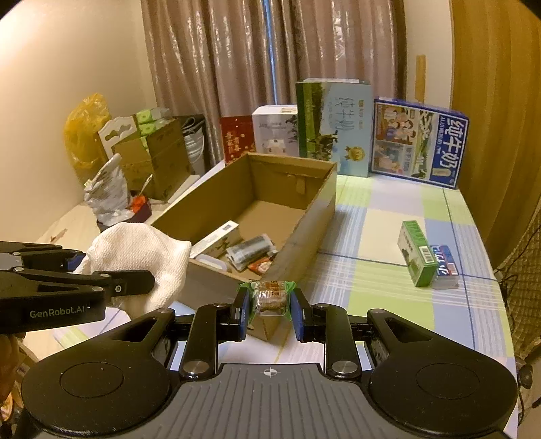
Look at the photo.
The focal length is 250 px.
Along the camera's viewing axis, the surface at x=212, y=72 is one hundred forty-five centimetres out.
Along the camera's viewing axis, the small blue pack at x=447, y=267 is thirty-six centimetres out.
Along the camera's viewing axis, the small green-wrapped snack at x=269, y=299 is thirteen centimetres out.
Along the camera's viewing axis, the surface at x=357, y=127 is sixty centimetres out.
Along the camera's viewing axis, the white carton at x=217, y=242 is forty-six centimetres out.
Along the camera's viewing axis, the surface at x=428, y=274 is thirty-six centimetres out.
Seen from the camera, the box at x=305, y=233 lies at a depth of thirty-seven centimetres.
